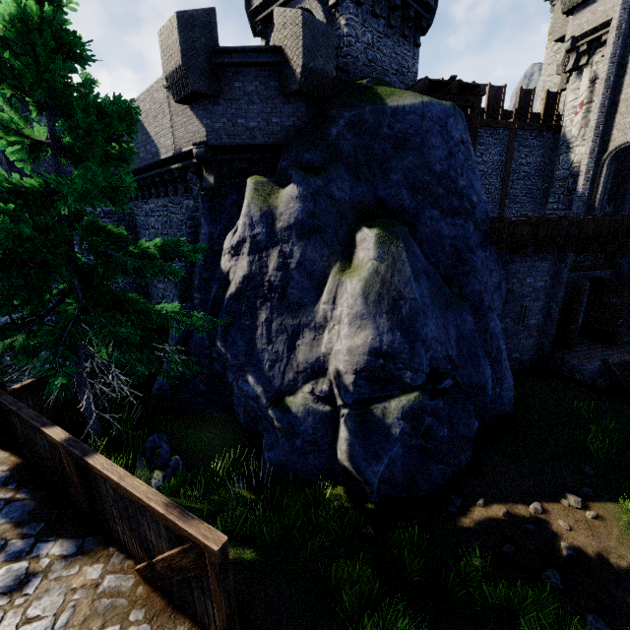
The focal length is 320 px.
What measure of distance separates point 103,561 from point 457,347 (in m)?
7.93

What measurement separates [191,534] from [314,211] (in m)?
7.58

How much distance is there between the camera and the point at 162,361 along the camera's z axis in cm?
1370

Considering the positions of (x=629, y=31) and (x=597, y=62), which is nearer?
(x=629, y=31)

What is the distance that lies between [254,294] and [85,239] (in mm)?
3873

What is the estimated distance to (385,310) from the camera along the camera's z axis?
755cm

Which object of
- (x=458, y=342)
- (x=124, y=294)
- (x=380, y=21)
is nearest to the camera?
(x=124, y=294)

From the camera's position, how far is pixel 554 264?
11.7 m

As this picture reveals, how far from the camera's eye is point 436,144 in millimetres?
9859

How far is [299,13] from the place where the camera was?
28.0 ft

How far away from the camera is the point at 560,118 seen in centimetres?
1892

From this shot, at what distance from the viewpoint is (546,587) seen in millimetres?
5109

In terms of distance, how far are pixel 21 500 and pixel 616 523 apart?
36.0 feet

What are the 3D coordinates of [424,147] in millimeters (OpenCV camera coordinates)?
(3405, -5207, 9773)

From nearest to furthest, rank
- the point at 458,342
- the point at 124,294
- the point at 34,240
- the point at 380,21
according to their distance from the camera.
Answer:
the point at 34,240 < the point at 124,294 < the point at 458,342 < the point at 380,21

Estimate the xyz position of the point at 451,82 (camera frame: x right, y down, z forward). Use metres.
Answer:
(5.24, -8.94, 12.10)

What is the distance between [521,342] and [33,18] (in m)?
15.7

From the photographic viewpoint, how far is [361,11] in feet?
35.9

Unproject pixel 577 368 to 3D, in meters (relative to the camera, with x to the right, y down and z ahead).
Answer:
(9.77, 2.00, 11.73)

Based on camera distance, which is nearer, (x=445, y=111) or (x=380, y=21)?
(x=445, y=111)

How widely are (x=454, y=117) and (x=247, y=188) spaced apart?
23.1 feet

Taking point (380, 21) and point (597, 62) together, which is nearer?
point (380, 21)

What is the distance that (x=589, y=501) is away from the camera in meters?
6.81
